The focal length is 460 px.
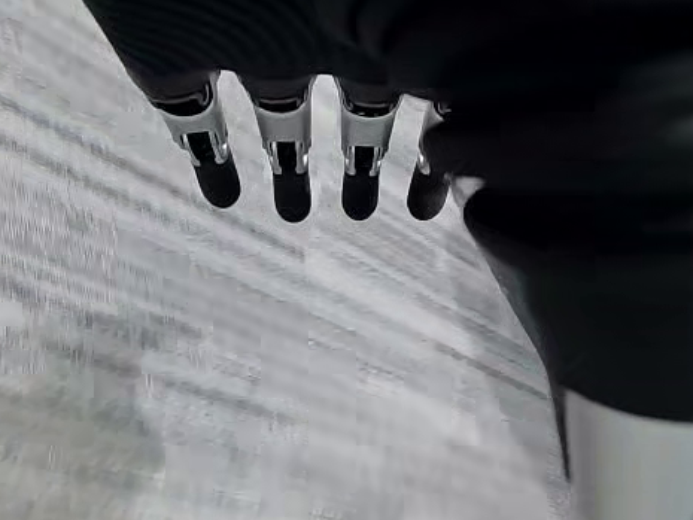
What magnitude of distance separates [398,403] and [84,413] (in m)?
0.33

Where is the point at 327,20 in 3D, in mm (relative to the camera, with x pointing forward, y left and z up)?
(69, 3, 33)

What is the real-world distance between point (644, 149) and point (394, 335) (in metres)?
0.52

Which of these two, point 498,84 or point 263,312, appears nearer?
point 498,84

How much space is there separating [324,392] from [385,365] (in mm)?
91

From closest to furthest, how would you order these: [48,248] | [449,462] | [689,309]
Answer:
[689,309] → [48,248] → [449,462]

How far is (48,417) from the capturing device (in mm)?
329

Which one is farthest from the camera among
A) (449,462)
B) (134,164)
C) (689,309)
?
(449,462)

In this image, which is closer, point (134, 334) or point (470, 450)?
point (134, 334)

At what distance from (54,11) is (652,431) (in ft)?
1.80

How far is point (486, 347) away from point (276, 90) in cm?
58.7

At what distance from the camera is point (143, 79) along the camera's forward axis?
102 mm

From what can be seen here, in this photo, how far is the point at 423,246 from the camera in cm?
64.4

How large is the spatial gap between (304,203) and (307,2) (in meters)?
0.12

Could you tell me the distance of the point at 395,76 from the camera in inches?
2.71

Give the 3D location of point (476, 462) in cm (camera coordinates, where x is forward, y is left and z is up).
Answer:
(57.3, -16.2, -25.4)

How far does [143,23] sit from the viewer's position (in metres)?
0.08

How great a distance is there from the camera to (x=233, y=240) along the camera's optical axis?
0.47m

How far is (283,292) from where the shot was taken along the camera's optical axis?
1.594ft

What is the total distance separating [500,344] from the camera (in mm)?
674

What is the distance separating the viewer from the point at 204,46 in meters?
0.08

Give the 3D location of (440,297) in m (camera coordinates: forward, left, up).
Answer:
(0.630, -0.125, -0.051)

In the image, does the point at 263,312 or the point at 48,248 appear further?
the point at 263,312
